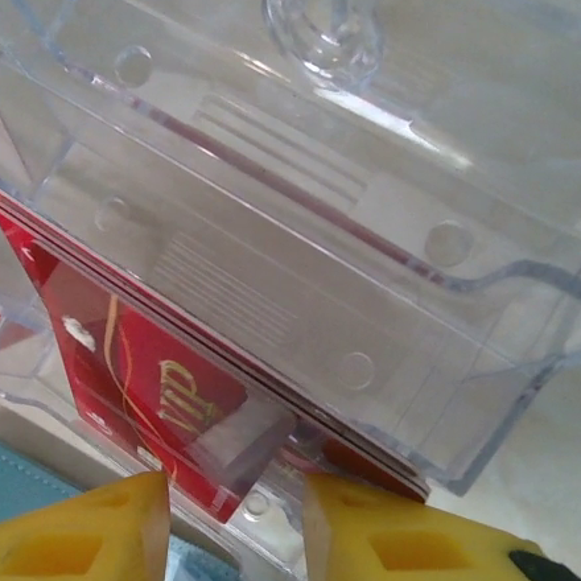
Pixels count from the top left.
how far do I still have to push forward to be even with the top red card at (x=148, y=383) Answer: 0.015 meters
To aim at the top red card at (x=148, y=383), must I shift up or down in what my camera sees? Answer: up
What left-right shift would put the TCP in line with the top red card at (x=148, y=383)? Answer: left by 0.017 meters
